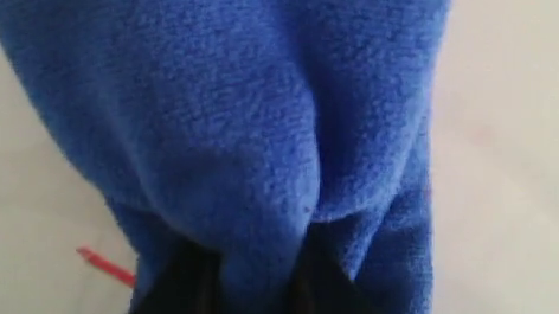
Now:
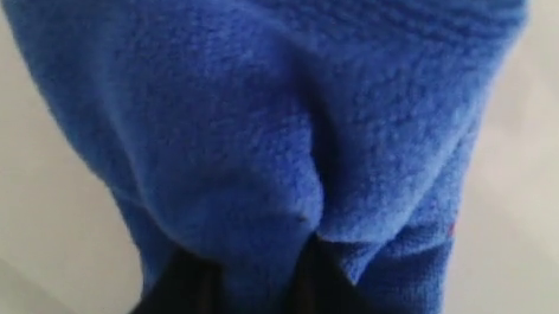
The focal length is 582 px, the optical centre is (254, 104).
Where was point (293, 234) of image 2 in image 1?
moved
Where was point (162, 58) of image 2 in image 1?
moved
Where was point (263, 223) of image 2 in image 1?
moved
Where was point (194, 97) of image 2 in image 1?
moved
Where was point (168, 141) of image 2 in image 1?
moved
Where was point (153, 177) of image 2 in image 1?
moved
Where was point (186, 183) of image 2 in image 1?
moved
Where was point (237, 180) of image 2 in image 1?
moved
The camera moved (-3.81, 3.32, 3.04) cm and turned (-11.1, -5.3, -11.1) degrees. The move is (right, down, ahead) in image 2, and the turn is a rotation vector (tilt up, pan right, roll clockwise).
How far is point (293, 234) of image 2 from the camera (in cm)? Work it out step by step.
Same point in image 1: it moved, so can't triangulate
Depth ~ 9.2 cm
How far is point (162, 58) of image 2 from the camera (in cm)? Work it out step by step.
Same point in image 1: it moved, so can't triangulate
Depth ~ 9.5 cm
